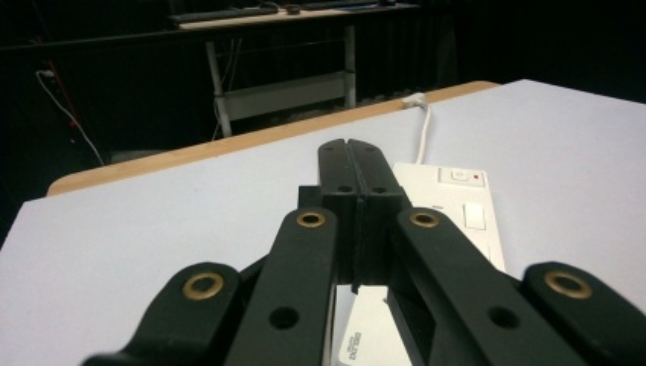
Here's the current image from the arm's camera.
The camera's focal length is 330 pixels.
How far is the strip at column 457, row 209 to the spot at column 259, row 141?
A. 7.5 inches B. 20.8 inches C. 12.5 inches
C
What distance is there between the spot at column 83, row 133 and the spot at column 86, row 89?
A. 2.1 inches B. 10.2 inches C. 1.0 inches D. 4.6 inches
B
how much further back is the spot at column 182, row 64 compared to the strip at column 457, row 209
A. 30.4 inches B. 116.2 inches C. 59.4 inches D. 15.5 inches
C
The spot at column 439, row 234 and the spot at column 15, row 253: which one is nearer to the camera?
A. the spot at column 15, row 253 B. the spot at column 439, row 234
B
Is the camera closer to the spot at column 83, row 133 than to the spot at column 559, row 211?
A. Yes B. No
B
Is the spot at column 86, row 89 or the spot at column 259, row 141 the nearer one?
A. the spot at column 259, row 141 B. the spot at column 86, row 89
A
